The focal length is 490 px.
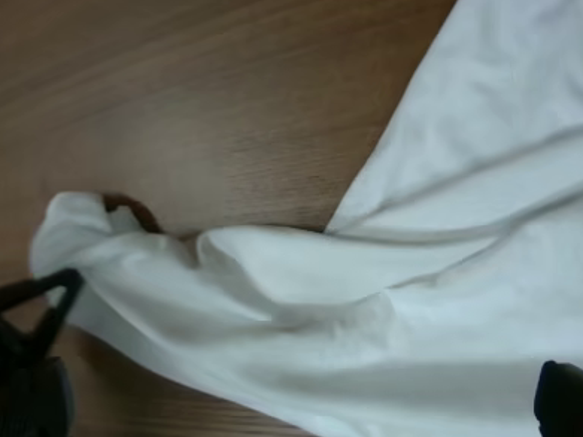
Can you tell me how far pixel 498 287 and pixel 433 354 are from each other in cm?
5.6

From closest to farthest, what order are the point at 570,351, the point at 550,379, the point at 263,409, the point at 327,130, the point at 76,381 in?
the point at 550,379, the point at 570,351, the point at 327,130, the point at 263,409, the point at 76,381

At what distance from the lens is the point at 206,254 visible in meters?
0.362

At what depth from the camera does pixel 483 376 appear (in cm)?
27.4

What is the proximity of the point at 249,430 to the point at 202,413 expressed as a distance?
42 millimetres

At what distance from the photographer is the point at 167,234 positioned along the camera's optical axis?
37.8 centimetres

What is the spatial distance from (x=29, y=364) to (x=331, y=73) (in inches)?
11.26

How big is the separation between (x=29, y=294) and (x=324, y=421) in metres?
0.221

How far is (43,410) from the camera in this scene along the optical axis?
0.088 meters

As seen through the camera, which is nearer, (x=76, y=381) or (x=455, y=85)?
(x=455, y=85)

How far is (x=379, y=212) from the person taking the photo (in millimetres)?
299

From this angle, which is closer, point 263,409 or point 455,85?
point 455,85

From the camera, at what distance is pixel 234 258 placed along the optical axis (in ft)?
1.149

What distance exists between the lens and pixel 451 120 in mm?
276

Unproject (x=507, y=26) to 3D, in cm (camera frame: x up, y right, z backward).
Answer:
(10.7, 12.1, -26.0)

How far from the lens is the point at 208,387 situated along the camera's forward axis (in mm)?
365

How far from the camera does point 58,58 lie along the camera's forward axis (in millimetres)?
427

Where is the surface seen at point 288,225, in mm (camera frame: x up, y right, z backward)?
(-5, -1, -329)

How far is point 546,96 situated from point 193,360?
0.296 meters

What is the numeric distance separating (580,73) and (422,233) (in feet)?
0.395

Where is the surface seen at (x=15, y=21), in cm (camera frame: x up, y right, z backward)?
(18.3, -25.5, -45.3)

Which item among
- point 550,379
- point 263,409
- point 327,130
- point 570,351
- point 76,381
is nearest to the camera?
point 550,379
